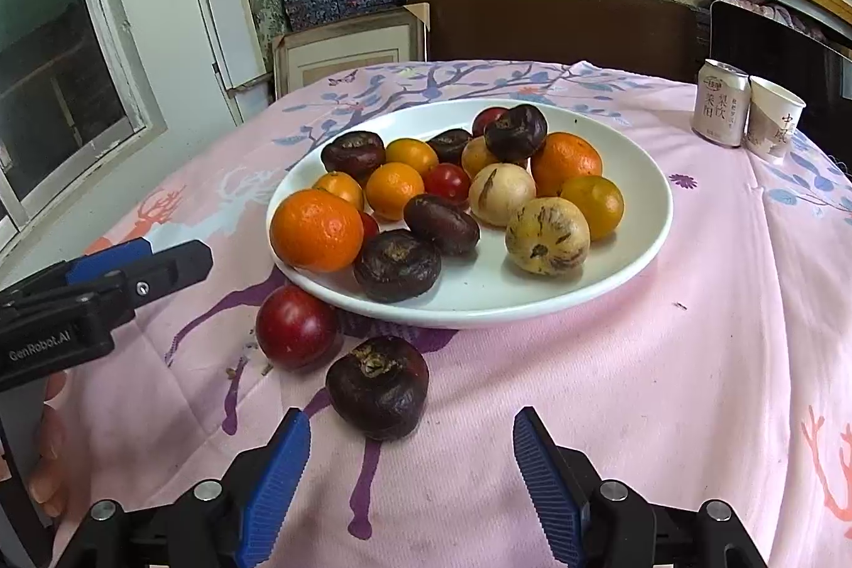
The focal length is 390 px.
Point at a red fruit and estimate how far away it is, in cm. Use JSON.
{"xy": [297, 328], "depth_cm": 16.7}
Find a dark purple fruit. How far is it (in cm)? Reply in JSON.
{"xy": [377, 387], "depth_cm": 14.8}
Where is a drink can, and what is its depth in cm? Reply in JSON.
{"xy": [712, 104], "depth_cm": 26.9}
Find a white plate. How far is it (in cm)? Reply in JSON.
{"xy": [482, 291], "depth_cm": 19.1}
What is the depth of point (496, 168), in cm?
20.7
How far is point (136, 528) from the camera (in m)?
0.059
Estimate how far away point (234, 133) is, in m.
0.471
